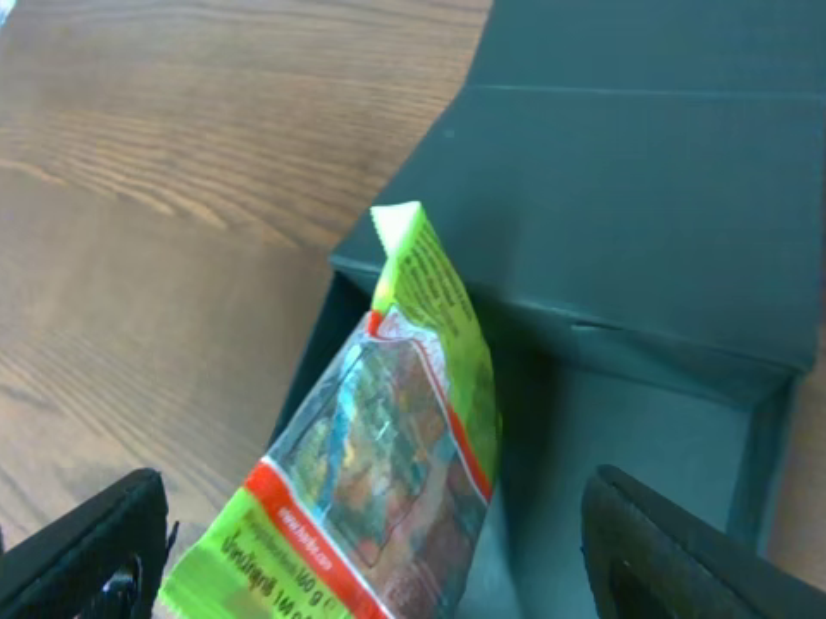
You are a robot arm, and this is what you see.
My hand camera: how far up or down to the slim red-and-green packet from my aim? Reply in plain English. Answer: I'd say 5.7 cm down.
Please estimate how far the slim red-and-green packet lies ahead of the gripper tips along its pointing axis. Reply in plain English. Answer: Looks like 4.7 cm.
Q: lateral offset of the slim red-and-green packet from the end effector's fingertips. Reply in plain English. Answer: Best guess: 0.8 cm left.
